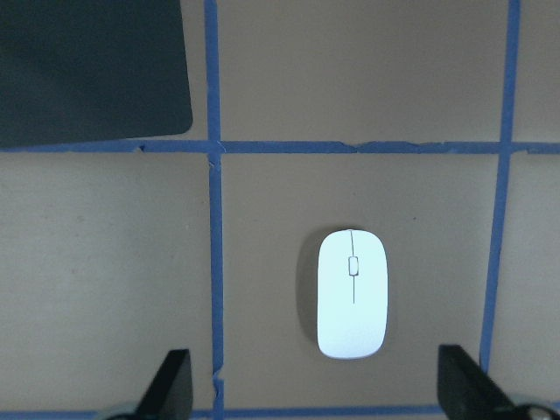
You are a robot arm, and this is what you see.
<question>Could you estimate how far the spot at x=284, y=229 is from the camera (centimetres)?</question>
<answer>34.2 centimeters</answer>
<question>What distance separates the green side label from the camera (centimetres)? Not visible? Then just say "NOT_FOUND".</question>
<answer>NOT_FOUND</answer>
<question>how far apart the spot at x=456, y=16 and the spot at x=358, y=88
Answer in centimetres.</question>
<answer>9.3 centimeters</answer>
